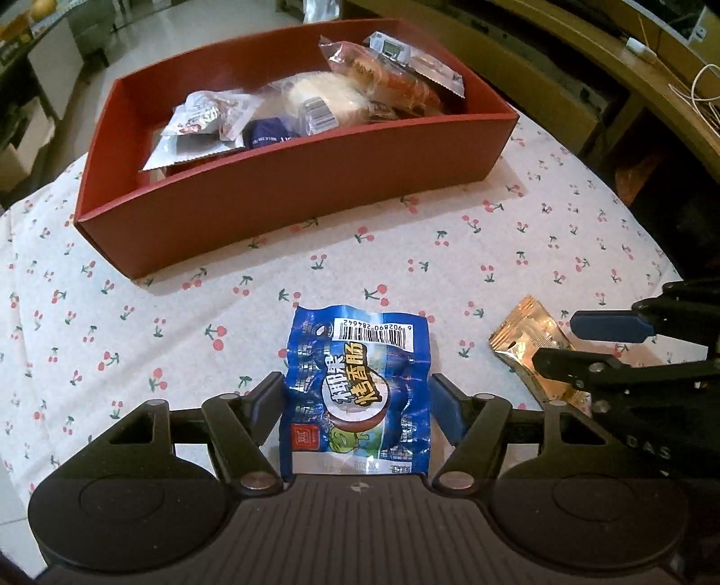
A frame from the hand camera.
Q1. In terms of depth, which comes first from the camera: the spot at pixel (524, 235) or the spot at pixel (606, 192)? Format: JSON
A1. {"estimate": "spot at pixel (524, 235)"}

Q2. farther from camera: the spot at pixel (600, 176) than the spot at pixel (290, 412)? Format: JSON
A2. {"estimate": true}

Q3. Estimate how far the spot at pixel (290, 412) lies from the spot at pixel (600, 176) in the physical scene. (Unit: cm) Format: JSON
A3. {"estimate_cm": 43.1}

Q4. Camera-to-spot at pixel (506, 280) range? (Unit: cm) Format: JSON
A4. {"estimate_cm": 21.4}

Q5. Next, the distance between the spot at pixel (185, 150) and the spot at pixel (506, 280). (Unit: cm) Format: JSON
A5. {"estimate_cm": 23.3}

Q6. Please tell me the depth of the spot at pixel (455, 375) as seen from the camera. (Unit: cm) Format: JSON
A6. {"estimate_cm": 18.5}

